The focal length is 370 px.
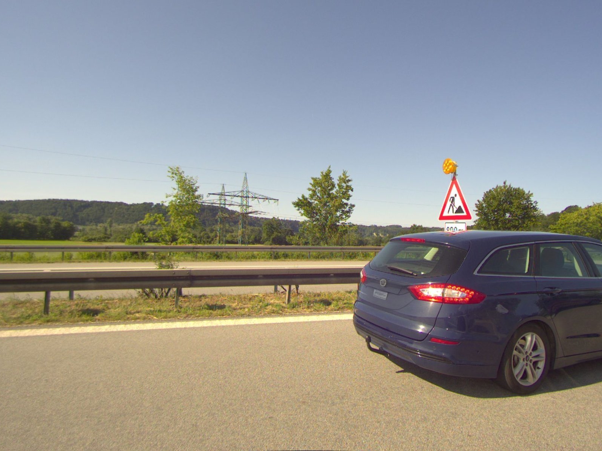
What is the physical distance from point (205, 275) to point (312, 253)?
16859mm

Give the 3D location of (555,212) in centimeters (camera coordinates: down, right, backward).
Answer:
(-137, 2834, -4057)

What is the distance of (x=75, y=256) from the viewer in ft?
57.8

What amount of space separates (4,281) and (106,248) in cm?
1331

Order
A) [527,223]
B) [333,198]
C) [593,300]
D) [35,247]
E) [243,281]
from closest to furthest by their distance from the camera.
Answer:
[593,300]
[243,281]
[35,247]
[333,198]
[527,223]

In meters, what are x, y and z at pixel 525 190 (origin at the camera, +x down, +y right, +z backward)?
(-3.29, 21.94, -35.70)

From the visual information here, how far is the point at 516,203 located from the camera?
121 feet

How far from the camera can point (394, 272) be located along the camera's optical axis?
3584 mm

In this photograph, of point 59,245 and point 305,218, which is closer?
point 59,245

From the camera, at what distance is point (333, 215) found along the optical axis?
87.1 ft

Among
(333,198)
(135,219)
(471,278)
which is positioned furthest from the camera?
(333,198)

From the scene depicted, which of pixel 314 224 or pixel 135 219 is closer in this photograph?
pixel 135 219

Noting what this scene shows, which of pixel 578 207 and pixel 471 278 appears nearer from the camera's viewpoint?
pixel 471 278

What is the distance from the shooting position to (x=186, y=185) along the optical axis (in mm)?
23524

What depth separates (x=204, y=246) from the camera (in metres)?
19.1

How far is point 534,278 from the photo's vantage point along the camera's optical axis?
3.50 m

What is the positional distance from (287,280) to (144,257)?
1383 cm

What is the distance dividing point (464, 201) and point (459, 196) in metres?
0.17

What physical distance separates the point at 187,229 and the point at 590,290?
2202 centimetres

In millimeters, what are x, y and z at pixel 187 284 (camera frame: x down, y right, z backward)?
(941, -1886, -6184)

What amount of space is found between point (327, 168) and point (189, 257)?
43.0 feet

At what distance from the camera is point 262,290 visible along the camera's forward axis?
29.9 ft

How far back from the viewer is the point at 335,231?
24503mm
